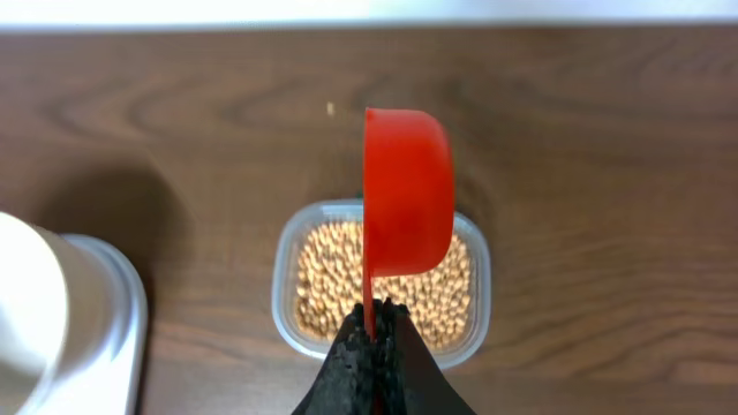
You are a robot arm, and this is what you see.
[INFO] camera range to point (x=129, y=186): 37.7 cm
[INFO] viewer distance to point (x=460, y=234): 28.9 cm
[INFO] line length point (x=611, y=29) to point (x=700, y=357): 32.7 cm
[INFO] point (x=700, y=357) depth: 32.2 cm
